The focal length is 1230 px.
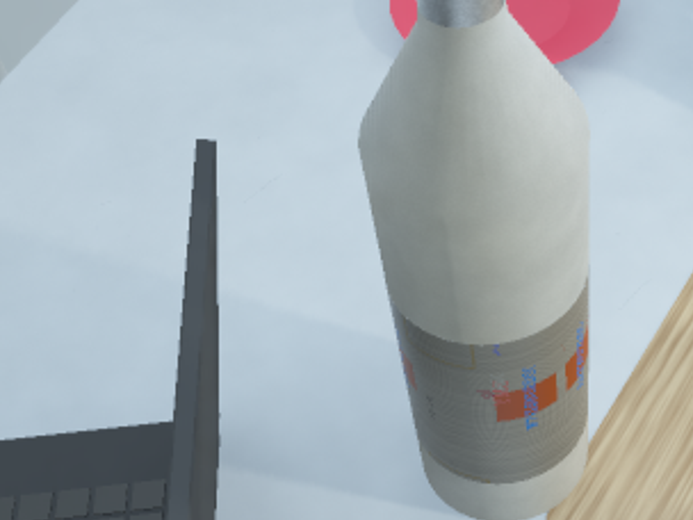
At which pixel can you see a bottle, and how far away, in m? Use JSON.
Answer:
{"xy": [484, 240], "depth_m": 0.446}

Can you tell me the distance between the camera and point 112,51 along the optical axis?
89.5 centimetres

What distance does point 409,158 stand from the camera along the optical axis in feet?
1.440

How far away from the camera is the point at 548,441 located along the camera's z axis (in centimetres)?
56.3

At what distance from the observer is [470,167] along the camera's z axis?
43.0 cm

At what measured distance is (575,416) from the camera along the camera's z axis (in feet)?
1.867

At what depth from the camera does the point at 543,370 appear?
20.42 inches

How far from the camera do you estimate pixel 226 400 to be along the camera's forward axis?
0.689 metres
